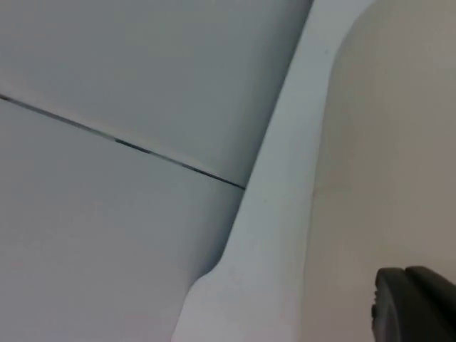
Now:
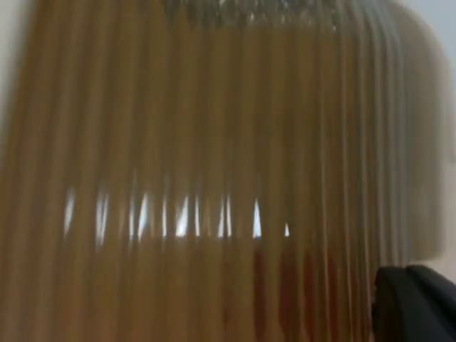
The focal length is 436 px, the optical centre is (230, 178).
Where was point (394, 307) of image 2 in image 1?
on the gripper
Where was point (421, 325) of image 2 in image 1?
on the gripper
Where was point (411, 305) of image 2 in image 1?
on the gripper
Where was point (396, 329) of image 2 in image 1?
on the gripper
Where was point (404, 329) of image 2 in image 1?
on the gripper
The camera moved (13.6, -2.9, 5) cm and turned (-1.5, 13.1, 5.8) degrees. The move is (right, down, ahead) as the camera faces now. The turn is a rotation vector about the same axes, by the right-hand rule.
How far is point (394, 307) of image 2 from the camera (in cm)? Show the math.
Same point in image 1: it moves with the camera, so can't triangulate
Depth by eye ~ 12.0 cm
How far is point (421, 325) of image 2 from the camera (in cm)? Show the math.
Same point in image 1: it moves with the camera, so can't triangulate
Depth by eye ~ 11.0 cm
